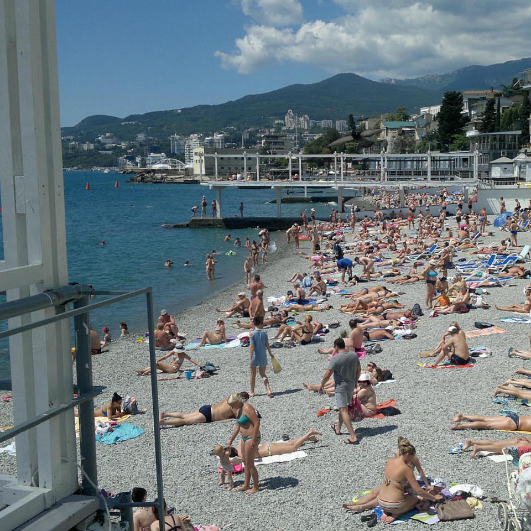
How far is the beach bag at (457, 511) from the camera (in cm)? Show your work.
Edges: (436, 512), (471, 508)
Physical span ~ 33.2 cm
Span in pixels = sqrt((471 - 436)**2 + (512 - 508)**2) = 35 px
Focal length ~ 680 px
Distance from the camera = focal length * physical span / span in pixels = 680 * 33.2 / 35 = 645.0 cm
